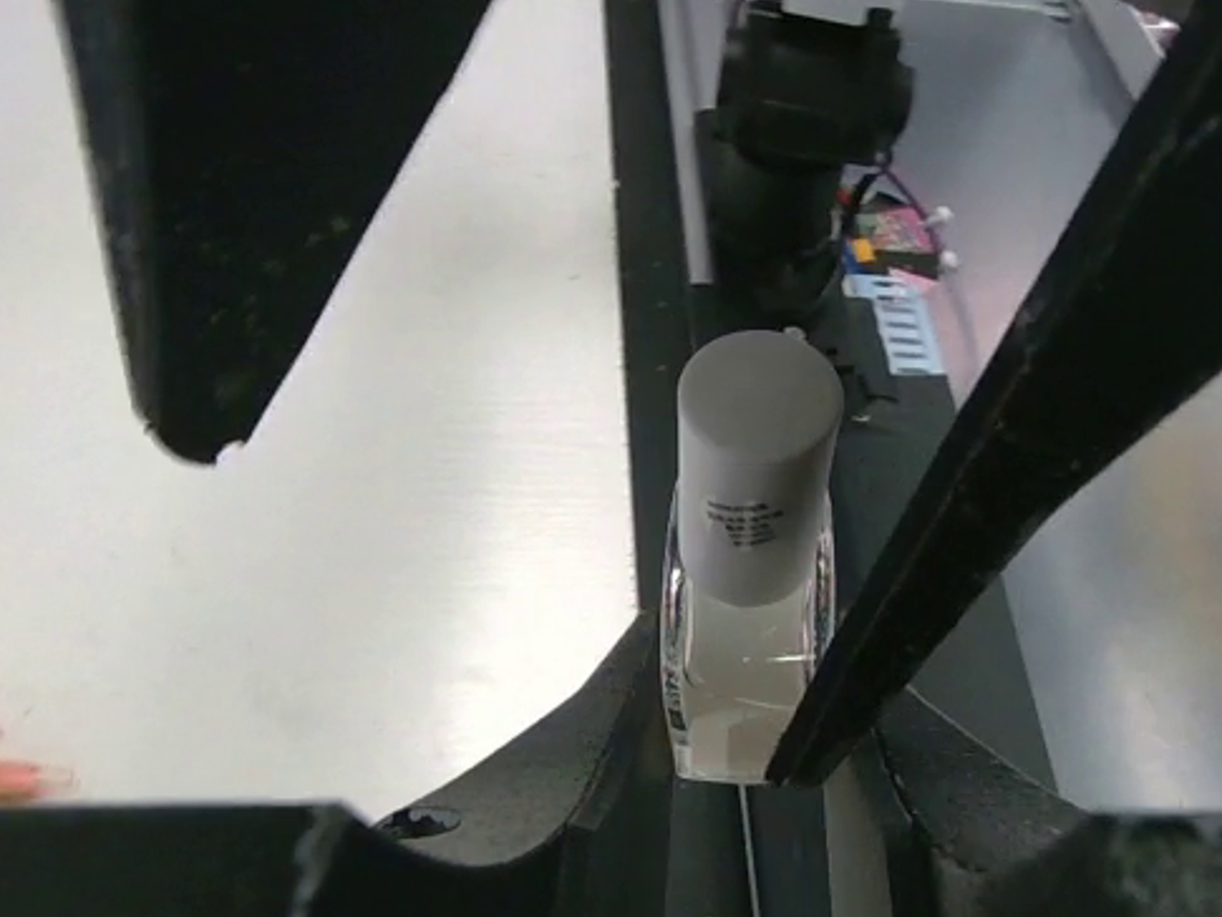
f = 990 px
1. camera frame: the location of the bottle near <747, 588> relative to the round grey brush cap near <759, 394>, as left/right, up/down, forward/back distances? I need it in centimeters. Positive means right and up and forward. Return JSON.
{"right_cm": -0.1, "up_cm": -2.0, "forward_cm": 1.3}
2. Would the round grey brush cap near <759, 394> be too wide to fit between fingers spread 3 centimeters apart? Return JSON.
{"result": false}
